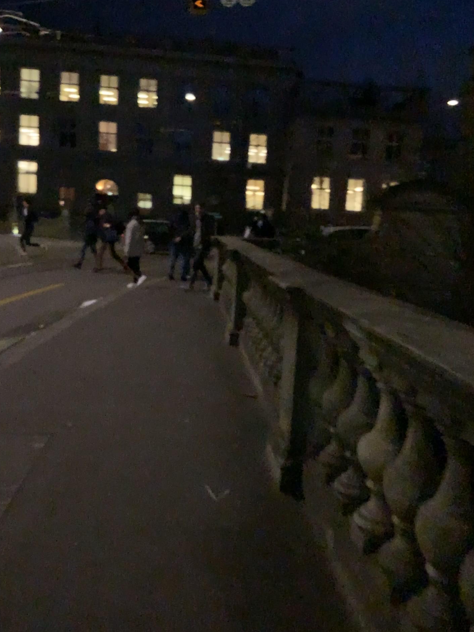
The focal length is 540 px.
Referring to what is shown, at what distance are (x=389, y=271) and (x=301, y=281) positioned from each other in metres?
0.43

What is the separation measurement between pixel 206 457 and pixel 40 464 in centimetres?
89

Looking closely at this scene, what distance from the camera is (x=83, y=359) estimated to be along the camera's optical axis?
15.9 feet

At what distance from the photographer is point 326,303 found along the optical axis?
223 cm

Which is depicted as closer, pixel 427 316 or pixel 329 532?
pixel 427 316

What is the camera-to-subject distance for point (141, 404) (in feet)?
12.6

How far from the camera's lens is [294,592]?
1987 millimetres

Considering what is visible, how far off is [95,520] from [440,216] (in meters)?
1.94

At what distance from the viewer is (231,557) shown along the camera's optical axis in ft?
7.11

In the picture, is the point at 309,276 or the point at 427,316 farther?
the point at 309,276

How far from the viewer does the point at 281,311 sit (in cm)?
384

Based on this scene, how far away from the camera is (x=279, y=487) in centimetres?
273

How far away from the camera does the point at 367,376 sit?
2136 millimetres

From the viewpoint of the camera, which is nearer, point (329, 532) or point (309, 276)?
point (329, 532)

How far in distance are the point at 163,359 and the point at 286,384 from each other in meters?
1.97

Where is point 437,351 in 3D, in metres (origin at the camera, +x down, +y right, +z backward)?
(0.08, 0.48, -1.28)

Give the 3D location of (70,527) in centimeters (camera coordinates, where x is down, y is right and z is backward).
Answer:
(90, -71, -231)

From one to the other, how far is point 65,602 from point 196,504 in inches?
31.2

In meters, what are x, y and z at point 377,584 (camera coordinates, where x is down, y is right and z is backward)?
(0.89, 0.46, -1.79)

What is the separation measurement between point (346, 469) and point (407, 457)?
2.05 feet

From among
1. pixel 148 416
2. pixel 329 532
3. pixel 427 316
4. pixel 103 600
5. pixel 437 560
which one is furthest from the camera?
pixel 148 416

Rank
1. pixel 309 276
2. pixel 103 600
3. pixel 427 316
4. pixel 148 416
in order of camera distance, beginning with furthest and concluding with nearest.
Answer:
pixel 148 416, pixel 309 276, pixel 103 600, pixel 427 316

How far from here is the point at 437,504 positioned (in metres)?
1.46
